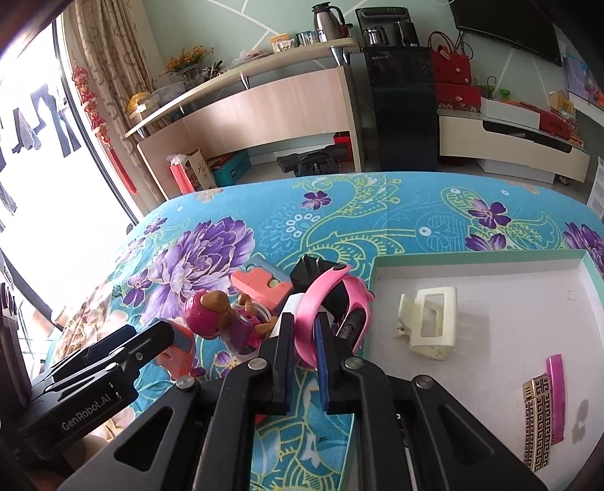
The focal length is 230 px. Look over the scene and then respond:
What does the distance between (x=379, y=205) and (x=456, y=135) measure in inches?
42.35

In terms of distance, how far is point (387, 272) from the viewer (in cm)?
20.4

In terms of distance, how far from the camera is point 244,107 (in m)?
1.20

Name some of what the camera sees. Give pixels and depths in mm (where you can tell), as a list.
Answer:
- floral cloth (340, 212): 294 mm
- patterned clip (538, 419)

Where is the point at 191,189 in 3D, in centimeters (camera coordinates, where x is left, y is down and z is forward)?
(68.5, -44.4, 128.9)

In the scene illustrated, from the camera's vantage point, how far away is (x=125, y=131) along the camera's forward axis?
987mm

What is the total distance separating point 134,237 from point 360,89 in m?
1.33

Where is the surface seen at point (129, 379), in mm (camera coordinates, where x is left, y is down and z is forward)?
(90, 63, 85)

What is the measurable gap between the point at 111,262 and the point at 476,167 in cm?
173.1

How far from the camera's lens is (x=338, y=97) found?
1.04 meters

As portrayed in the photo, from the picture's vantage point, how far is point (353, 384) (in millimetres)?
70

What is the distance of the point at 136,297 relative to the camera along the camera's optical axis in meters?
0.29

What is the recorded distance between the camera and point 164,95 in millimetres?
1035

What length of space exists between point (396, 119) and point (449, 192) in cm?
91.6

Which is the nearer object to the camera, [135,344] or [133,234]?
[135,344]

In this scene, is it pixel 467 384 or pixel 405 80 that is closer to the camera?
pixel 467 384

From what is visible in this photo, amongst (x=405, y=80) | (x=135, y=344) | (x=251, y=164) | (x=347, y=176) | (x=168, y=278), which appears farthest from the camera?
(x=251, y=164)

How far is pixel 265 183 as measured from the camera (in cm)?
41.7
